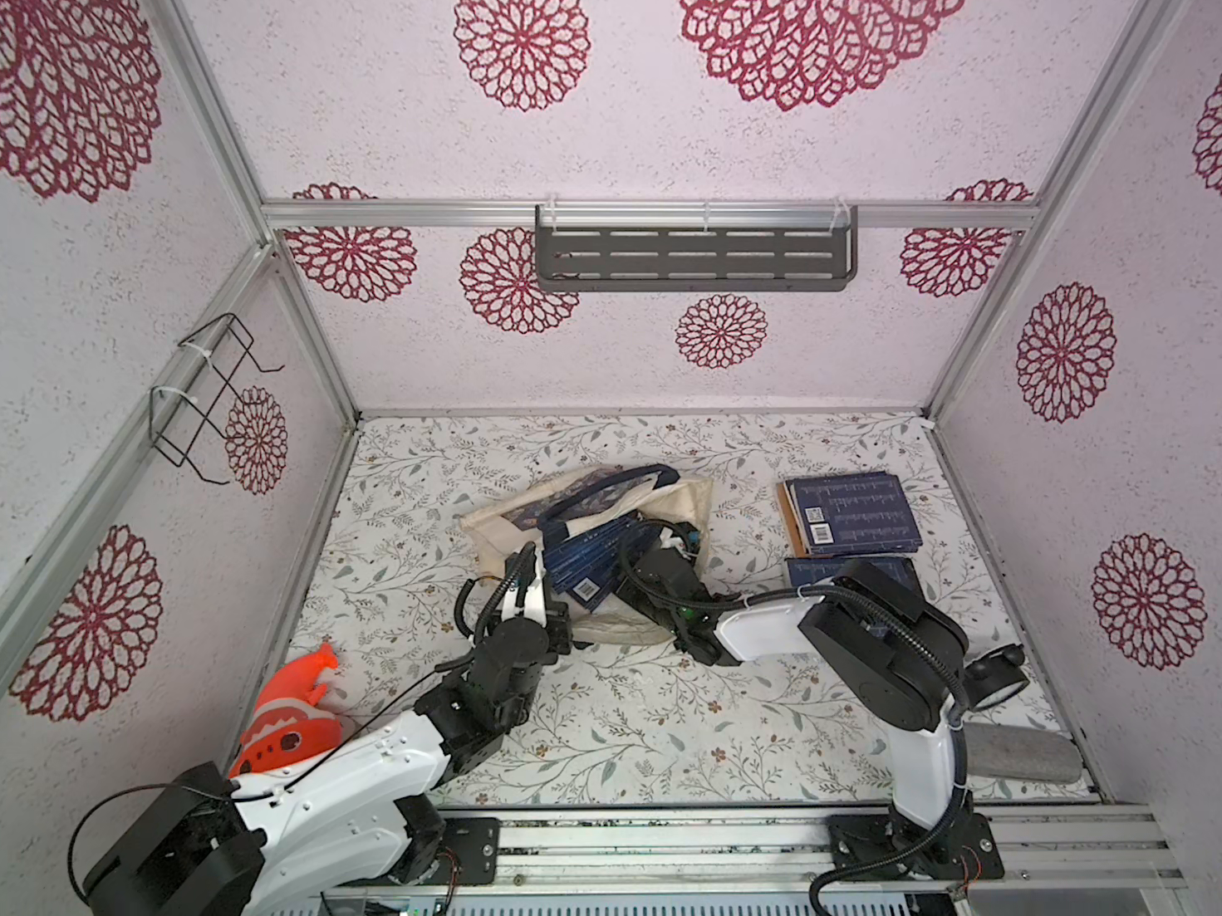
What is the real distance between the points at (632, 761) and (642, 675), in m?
0.118
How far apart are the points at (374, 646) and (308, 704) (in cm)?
12.6
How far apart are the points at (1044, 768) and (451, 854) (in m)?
0.750
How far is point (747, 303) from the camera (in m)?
1.104
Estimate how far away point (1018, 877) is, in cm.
74.2
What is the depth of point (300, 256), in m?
1.011
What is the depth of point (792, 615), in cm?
59.7
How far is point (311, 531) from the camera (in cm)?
112.0
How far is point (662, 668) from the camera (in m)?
0.906
